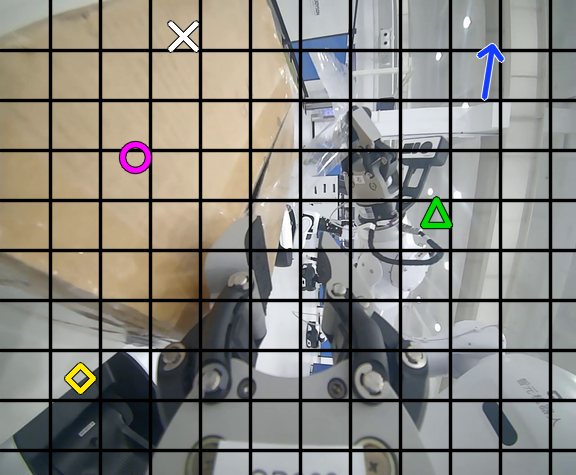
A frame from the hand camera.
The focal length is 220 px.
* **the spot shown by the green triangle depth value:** 6.07 m
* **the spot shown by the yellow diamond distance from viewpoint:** 0.19 m
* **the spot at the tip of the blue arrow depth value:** 3.74 m
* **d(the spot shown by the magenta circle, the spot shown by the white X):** 0.07 m
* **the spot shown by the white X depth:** 0.10 m
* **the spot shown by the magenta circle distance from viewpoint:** 0.08 m
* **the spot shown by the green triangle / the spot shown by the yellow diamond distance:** 7.32 m
